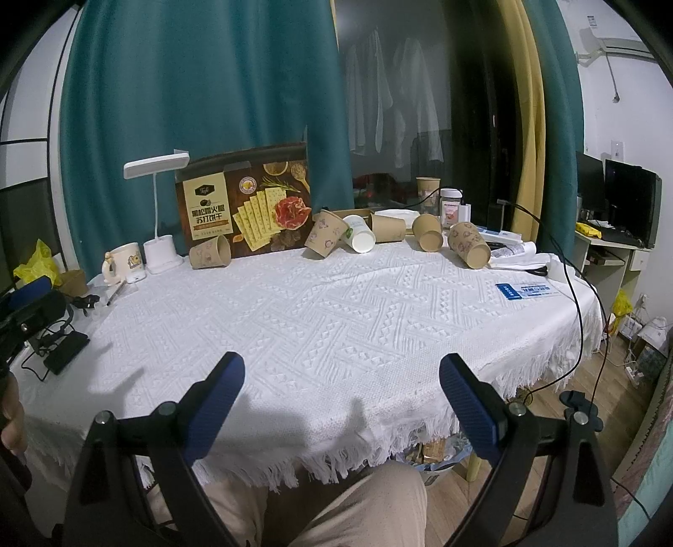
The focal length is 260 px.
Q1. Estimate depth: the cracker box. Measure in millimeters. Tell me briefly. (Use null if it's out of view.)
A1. 574 millimeters, roughly.

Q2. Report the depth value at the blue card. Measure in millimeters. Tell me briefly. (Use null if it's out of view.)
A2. Close to 361 millimeters.

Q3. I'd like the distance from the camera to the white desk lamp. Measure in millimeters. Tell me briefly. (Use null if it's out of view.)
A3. The camera is 568 millimeters from the white desk lamp.

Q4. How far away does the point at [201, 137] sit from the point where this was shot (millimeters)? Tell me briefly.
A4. Around 553 millimeters.

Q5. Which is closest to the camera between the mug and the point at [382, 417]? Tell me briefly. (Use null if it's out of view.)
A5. Going with the point at [382, 417].

